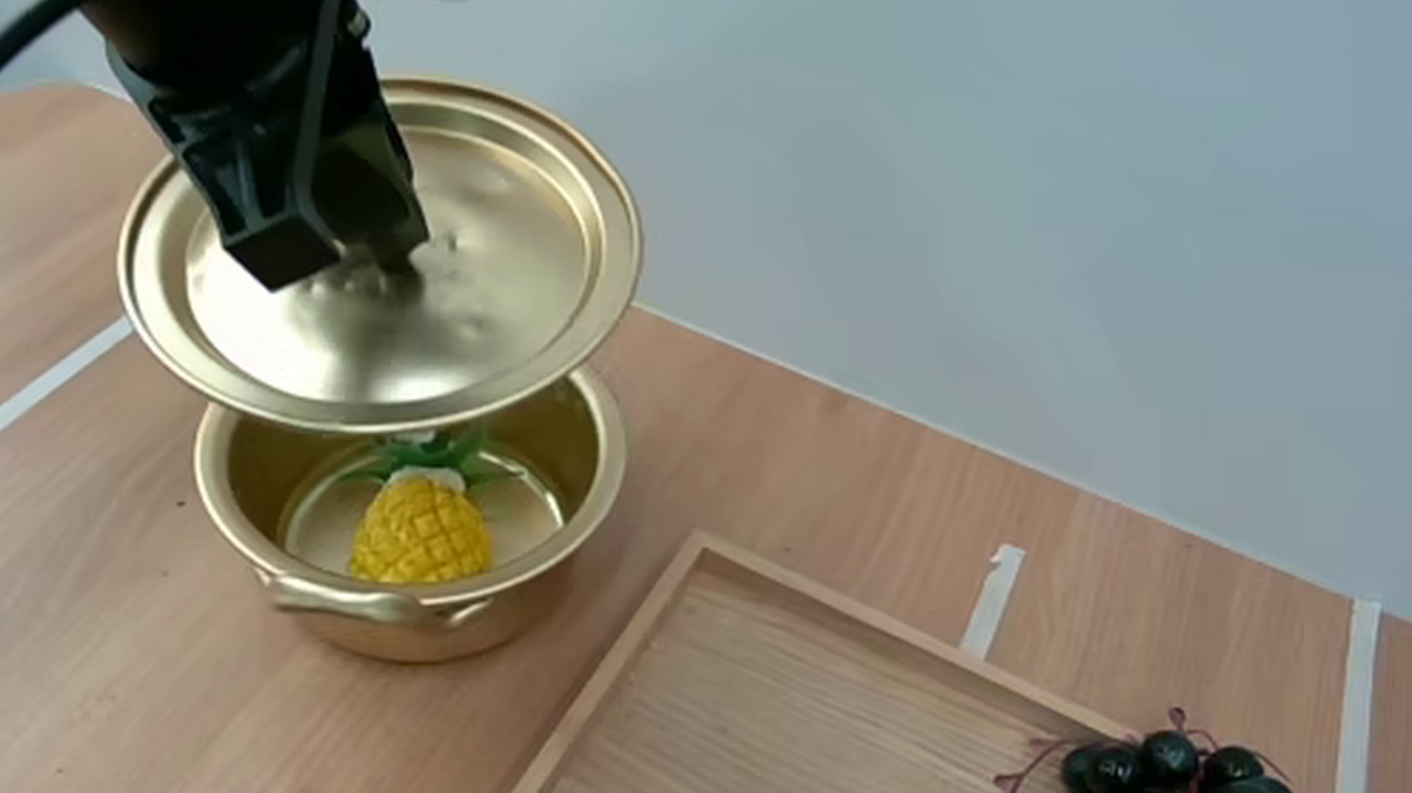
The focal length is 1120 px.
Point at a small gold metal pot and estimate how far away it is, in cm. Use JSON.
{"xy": [280, 492], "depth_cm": 47.8}
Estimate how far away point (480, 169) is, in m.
0.405
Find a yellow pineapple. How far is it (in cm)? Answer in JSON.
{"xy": [420, 534], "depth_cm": 43.1}
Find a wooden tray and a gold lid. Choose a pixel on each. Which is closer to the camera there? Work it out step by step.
Wooden tray: at (794, 754), depth ~ 43.9 cm
Gold lid: at (529, 263), depth ~ 38.9 cm
Compare the depths: 38.9 < 43.9
Closer to the camera: gold lid
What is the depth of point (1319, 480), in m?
0.501
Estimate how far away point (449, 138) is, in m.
0.410
